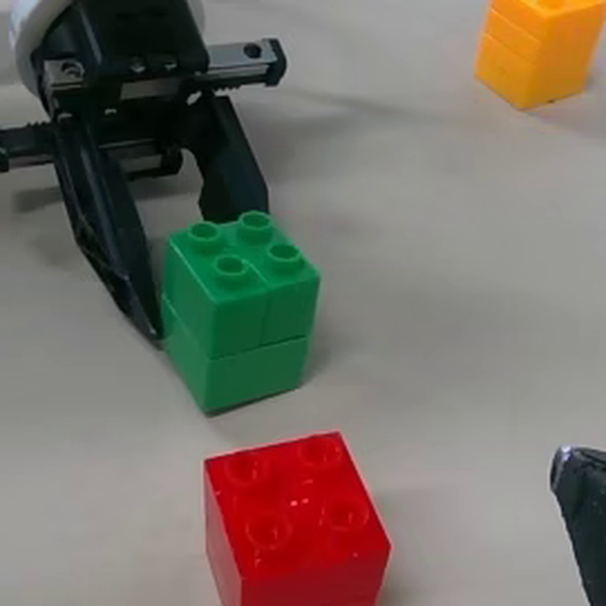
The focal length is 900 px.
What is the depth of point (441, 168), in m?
0.317
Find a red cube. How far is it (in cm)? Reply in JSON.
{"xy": [300, 546], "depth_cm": 17.6}
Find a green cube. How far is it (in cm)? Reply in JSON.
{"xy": [240, 282], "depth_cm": 21.7}
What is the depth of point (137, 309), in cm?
25.3
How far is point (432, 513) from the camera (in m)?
0.221
